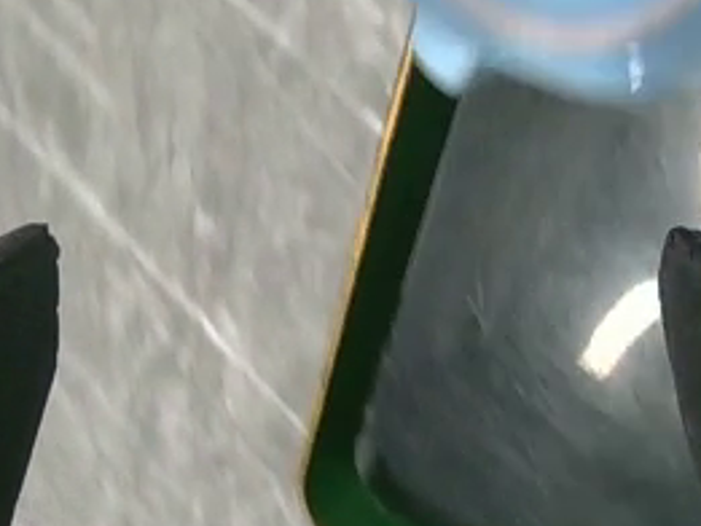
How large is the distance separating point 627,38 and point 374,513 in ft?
0.866

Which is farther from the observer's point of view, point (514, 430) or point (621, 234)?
point (514, 430)

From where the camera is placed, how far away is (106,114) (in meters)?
0.356

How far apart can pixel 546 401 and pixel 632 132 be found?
90 mm

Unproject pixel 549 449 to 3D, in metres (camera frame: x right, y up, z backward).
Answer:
(0.059, -0.054, -0.317)

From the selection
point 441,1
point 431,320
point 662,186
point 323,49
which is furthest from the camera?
point 431,320

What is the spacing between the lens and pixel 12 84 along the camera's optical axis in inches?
14.77

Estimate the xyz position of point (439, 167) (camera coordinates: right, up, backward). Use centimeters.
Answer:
(2.5, 2.7, -29.0)

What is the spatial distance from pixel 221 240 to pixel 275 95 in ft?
0.203

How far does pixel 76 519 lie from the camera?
1.593 ft

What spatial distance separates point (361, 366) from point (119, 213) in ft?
0.349

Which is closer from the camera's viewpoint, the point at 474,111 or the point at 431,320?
the point at 474,111

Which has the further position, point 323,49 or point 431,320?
point 431,320

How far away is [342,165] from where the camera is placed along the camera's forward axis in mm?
311

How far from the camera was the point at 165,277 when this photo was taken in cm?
37.7

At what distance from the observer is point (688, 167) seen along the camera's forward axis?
0.825ft

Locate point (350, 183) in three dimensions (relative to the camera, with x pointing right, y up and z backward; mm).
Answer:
(0, 24, -313)

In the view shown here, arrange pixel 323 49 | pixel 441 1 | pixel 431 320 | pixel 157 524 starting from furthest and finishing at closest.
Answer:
pixel 157 524 > pixel 431 320 > pixel 323 49 > pixel 441 1

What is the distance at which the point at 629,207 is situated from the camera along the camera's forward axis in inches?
10.44

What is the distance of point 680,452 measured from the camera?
0.292 meters

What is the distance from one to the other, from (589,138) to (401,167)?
0.052m

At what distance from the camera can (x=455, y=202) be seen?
0.963 feet

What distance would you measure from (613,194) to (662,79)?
140 mm
